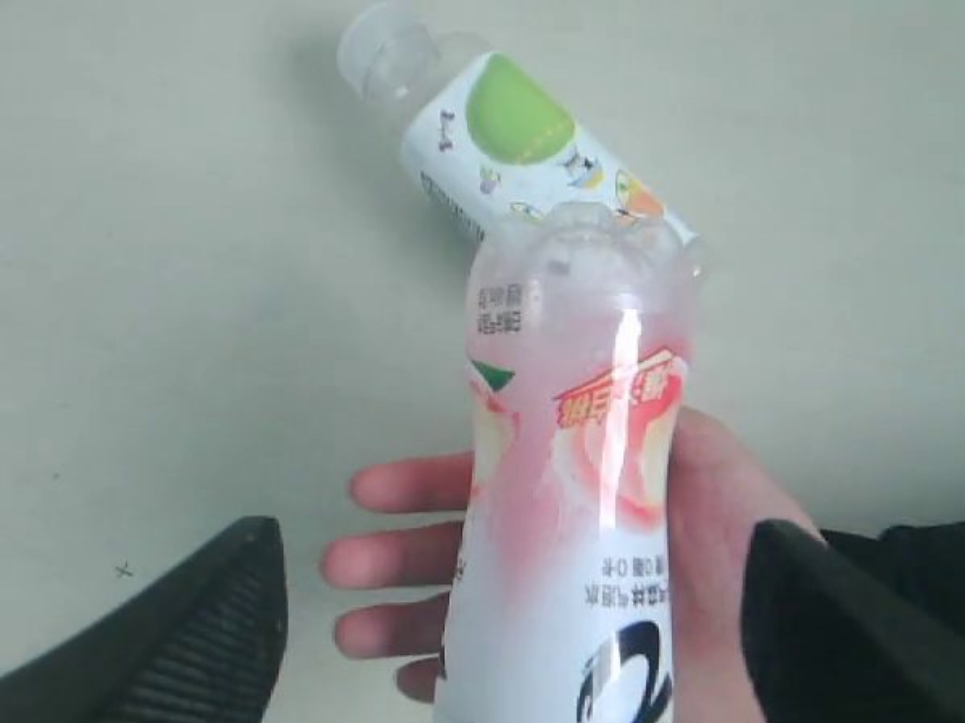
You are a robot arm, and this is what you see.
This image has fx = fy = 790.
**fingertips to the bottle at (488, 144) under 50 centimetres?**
yes

